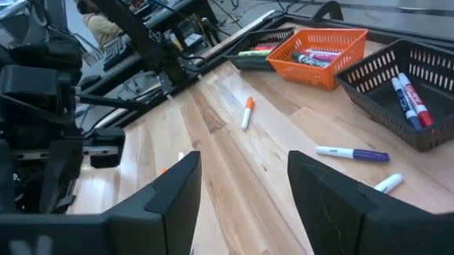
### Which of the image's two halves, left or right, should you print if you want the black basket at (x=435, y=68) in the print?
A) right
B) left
A)

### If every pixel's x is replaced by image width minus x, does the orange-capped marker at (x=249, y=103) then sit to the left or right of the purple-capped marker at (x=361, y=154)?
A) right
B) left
A)

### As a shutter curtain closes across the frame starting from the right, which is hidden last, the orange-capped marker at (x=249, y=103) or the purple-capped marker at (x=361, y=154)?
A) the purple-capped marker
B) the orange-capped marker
B)

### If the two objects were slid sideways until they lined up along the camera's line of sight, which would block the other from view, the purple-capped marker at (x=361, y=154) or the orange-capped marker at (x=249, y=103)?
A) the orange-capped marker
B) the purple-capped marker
B)

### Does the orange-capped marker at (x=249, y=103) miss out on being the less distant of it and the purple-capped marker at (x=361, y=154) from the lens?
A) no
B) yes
B)

